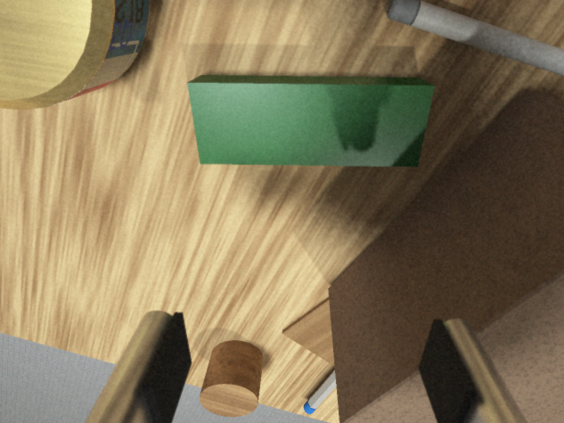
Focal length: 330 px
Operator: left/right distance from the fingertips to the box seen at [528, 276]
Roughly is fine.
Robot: Right 0.06 m.
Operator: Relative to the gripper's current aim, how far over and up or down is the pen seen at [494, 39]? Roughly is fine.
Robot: Right 0.07 m; up 0.07 m.
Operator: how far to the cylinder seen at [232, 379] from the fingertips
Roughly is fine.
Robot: 0.13 m.
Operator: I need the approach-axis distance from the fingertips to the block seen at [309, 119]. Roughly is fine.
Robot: 0.07 m.
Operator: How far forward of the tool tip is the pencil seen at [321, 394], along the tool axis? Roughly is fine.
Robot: 0.08 m.
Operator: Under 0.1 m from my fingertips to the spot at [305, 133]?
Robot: Yep.
